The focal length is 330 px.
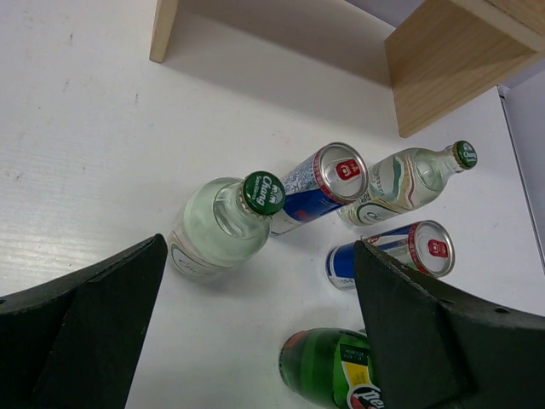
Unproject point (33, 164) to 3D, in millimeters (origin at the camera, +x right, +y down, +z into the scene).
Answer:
(-209, -38, 290)

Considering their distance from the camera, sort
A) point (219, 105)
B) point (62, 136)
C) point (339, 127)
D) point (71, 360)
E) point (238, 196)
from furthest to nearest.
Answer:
point (339, 127) > point (219, 105) > point (62, 136) > point (238, 196) > point (71, 360)

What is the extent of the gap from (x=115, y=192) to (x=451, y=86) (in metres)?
0.45

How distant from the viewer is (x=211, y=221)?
217 mm

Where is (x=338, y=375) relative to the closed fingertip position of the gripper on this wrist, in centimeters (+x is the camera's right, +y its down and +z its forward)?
(5.9, 11.6, 11.3)

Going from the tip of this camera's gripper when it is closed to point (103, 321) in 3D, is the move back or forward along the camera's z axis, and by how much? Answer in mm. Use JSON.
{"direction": "back", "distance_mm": 53}

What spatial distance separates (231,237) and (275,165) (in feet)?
0.66

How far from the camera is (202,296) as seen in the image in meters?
0.32

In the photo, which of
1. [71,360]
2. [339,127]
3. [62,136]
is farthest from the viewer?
[339,127]

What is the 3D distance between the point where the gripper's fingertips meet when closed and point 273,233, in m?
0.22

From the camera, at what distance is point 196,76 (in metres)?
0.39

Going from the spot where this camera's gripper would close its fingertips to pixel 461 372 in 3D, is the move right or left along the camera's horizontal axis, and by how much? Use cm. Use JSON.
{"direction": "right", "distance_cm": 4.3}

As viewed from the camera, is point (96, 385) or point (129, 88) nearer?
point (96, 385)

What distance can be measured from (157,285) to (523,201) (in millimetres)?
746

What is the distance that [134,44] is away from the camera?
0.37m

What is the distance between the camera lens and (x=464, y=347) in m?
0.06

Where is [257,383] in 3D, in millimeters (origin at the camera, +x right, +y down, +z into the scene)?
(-13, 172, 322)

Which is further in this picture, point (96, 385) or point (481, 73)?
point (481, 73)

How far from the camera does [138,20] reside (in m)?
0.38

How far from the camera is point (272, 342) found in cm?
34.0

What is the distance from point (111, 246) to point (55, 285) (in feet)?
0.74

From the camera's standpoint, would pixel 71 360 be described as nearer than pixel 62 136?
Yes

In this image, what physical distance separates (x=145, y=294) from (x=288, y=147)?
0.32 m

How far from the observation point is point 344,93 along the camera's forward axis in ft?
1.64

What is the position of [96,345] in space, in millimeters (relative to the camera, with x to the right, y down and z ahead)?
(-49, 39, 93)

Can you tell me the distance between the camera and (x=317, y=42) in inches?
19.92

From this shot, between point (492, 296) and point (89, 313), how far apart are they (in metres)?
0.60
